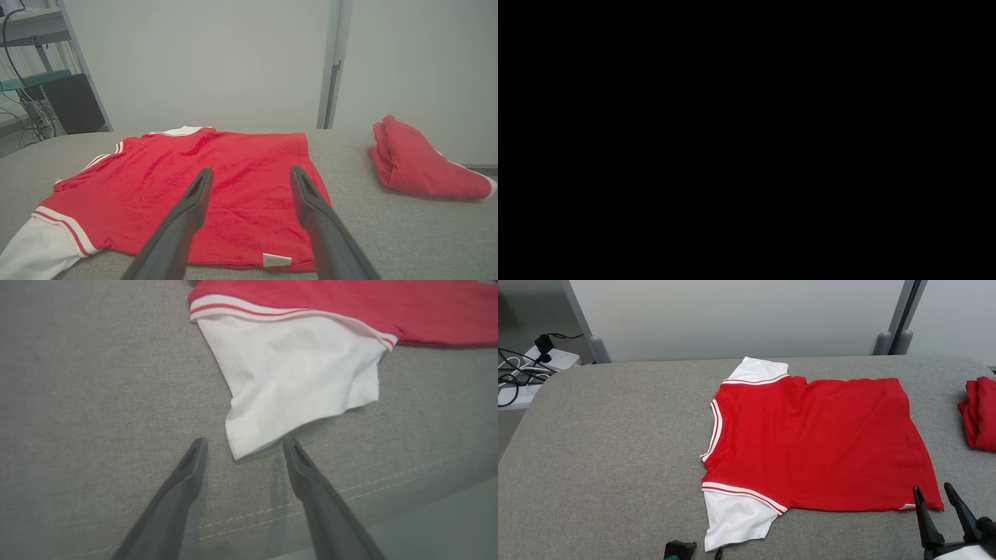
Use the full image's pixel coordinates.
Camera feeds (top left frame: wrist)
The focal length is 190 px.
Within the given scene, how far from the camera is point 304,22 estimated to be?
2.028ft

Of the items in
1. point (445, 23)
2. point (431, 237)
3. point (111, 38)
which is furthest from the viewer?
point (111, 38)

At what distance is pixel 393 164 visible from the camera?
273mm

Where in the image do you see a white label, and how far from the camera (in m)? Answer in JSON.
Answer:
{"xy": [276, 259], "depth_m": 0.189}

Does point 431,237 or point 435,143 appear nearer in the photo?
point 431,237

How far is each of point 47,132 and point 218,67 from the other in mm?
1467

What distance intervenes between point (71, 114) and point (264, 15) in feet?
5.252

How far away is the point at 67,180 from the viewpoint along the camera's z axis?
0.997ft

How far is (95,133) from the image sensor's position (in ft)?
1.792

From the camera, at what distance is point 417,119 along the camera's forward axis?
72.5 cm

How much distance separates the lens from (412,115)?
71.9 centimetres

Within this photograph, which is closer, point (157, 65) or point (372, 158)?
point (372, 158)

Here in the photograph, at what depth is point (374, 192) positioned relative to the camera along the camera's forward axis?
274mm

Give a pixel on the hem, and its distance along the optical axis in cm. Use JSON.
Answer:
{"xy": [233, 266], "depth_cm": 19.9}

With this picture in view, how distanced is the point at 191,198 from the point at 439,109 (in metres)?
0.981

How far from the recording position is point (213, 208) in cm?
25.6

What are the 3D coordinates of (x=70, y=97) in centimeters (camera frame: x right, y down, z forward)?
(-134.7, -44.9, 141.5)

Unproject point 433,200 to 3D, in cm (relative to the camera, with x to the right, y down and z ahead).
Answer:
(26.0, 6.1, 26.1)

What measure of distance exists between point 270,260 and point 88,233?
0.716 feet
